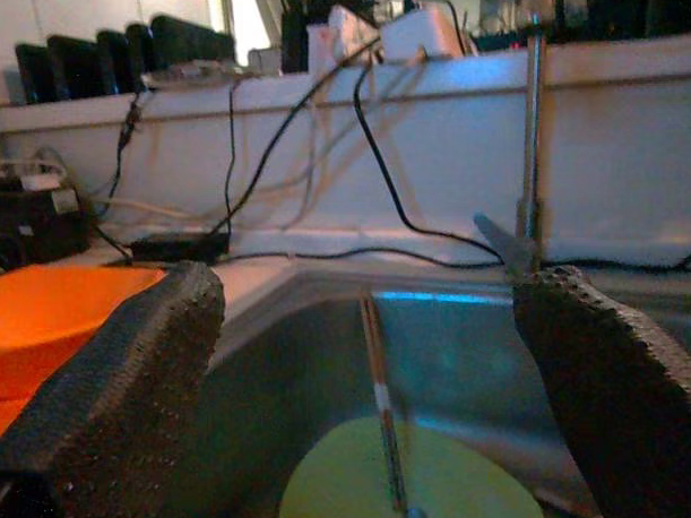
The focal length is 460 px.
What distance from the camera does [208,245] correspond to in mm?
646

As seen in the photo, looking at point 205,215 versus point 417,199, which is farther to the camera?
point 205,215

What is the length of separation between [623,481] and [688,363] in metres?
0.021

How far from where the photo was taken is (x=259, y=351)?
0.440 metres

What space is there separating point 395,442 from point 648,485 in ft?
1.387

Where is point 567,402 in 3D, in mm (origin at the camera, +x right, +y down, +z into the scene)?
(41, 27, 85)

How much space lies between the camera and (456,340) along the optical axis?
0.499 metres

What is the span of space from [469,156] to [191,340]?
47.6cm

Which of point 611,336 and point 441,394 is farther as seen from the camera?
point 441,394

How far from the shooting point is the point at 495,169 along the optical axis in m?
0.502

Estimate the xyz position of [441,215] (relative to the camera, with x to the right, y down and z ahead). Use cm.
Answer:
(11.5, -5.2, 54.5)

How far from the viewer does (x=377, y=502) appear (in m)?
0.434

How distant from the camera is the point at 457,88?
491mm

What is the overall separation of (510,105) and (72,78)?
0.720m

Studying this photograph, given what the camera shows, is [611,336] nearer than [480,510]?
Yes

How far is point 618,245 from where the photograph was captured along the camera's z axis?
494 mm

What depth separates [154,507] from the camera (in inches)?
2.70
